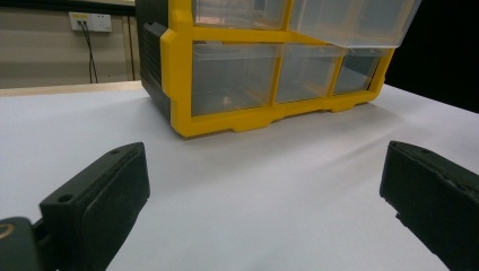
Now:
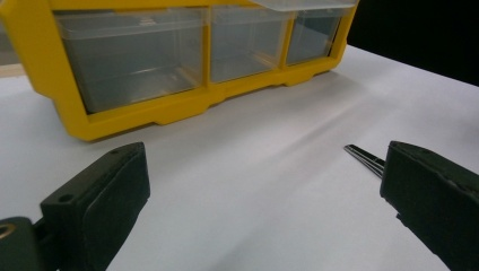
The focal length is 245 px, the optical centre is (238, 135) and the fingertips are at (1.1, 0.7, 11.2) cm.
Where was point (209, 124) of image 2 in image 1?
[273, 135]
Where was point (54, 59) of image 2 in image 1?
[185, 73]
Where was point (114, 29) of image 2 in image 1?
[222, 55]
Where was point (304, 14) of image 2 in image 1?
[352, 52]
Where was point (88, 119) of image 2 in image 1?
[191, 119]
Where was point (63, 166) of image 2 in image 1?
[170, 153]
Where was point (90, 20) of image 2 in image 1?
[210, 48]
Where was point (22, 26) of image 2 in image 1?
[175, 50]
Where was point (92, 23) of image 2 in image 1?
[210, 50]
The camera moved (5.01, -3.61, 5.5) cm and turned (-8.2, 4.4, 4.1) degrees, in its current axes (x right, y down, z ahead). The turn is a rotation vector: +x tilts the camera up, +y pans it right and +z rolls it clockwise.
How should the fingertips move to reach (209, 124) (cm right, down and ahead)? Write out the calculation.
Match in image 1: (273, 135)
Lens distortion: small
Corrected for the turn = (273, 135) rotated by (8.2, -4.4, -4.1) degrees = (253, 98)
Disparity in x = 253 - 209 = 44 px
Pixels from centre = 253 - 238 = 15 px
Depth = (focal length * move right - pixels from centre * move ahead) / disparity = (245 * 5.01 - 15 * 5.5) / 44 = (1227.45 - 82.5) / 44 = 1144.95 / 44 = 26.0 cm
Right of the camera = (x - centre x) * depth / focal length = (209 - 238) * 26.0 / 245 = -3.1 cm
Down from the camera = (y - centre y) * depth / focal length = (124 - 135) * 26.0 / 245 = -1.2 cm
From the fingertips = (right, down, depth) - fingertips = (-3.1, -1.2, 26.0) - (1.1, 0.7, 11.2) = (-4.2, -1.9, 14.8) cm
Is that point where the fingertips would close? no
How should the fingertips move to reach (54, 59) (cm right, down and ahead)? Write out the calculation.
Match in image 1: (185, 73)
Lens distortion: small
Corrected for the turn = (185, 73) rotated by (8.2, -4.4, -4.1) degrees = (156, 37)
Disparity in x = 156 - 54 = 102 px
Pixels from centre = 156 - 238 = -82 px
Depth = (focal length * move right - pixels from centre * move ahead) / disparity = (245 * 5.01 - (-82) * 5.5) / 102 = (1227.45 - (-451)) / 102 = 1678.45 / 102 = 16.5 cm
Right of the camera = (x - centre x) * depth / focal length = (54 - 238) * 16.5 / 245 = -12.4 cm
Down from the camera = (y - centre y) * depth / focal length = (59 - 135) * 16.5 / 245 = -5.1 cm
From the fingertips = (right, down, depth) - fingertips = (-12.4, -5.1, 16.5) - (1.1, 0.7, 11.2) = (-13.5, -5.8, 5.3) cm
Is that point where the fingertips would close? no
